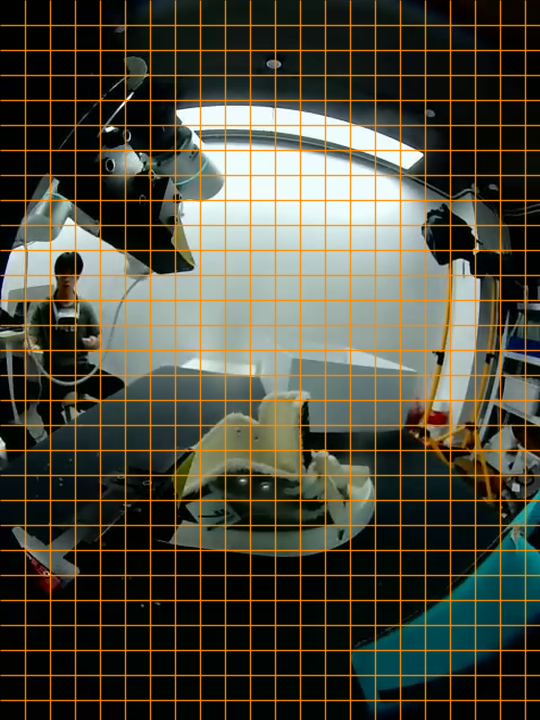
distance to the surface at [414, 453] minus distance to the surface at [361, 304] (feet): -4.2
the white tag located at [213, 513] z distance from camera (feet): 0.5
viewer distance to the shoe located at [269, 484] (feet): 0.5
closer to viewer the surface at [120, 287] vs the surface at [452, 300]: surface at [120, 287]
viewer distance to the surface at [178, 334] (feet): 5.3
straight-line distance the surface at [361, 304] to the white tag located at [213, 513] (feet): 5.7
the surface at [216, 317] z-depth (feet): 5.3
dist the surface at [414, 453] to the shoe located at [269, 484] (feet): 1.2
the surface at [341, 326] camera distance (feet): 5.5
